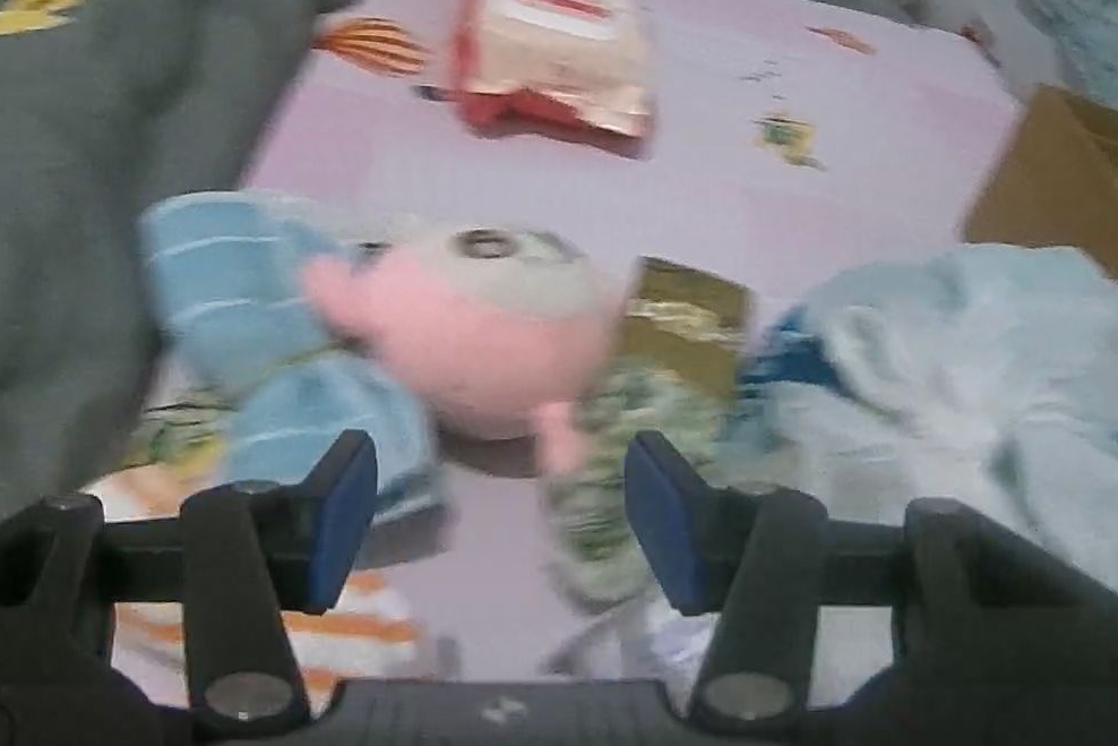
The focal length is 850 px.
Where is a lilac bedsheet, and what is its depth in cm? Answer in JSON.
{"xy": [776, 206], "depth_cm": 46.0}
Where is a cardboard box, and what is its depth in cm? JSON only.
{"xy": [1059, 183], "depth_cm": 37.6}
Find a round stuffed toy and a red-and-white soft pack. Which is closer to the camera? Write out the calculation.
Round stuffed toy: at (482, 342), depth ≈ 27.7 cm
Red-and-white soft pack: at (556, 36), depth ≈ 45.5 cm
Compare the depths: 27.7 < 45.5
Closer to the camera: round stuffed toy
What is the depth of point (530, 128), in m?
0.471
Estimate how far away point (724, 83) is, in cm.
55.6
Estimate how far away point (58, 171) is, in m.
0.293
